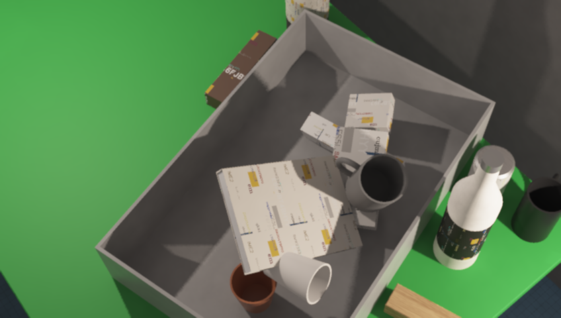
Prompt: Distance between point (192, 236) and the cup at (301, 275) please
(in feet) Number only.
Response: 0.9

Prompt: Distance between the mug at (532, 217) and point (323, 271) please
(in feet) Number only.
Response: 1.2

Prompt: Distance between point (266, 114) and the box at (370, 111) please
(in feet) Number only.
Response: 0.7

